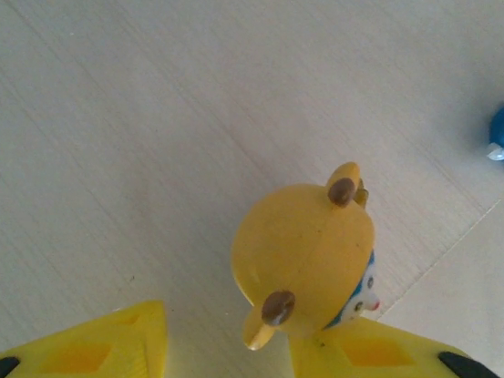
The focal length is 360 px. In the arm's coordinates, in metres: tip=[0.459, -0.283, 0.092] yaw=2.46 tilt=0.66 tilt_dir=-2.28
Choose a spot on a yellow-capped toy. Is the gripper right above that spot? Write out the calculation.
Yellow-capped toy: at (305, 255)
Where the gripper would land: (227, 316)
Gap right in the picture ≈ 0.012 m
Gap up in the picture ≈ 0.015 m
Picture right, in the arm's axes = (cos(yaw), sin(yaw)) = (cos(2.46), sin(2.46)) = (-0.777, 0.630)
Picture up, in the arm's axes = (-sin(yaw), cos(yaw)) = (-0.630, -0.777)
Move = gap right · picture right + gap up · picture up = 0.012 · (-0.777, 0.630) + 0.015 · (-0.630, -0.777) = (-0.019, -0.004) m
New position = tip + move = (0.459, -0.283) + (-0.019, -0.004) = (0.440, -0.287) m
Distance to move = √((-0.019)² + (-0.004)²) = 0.019 m
Lined up (within 0.02 m)? 0.019 < 0.02, so yes
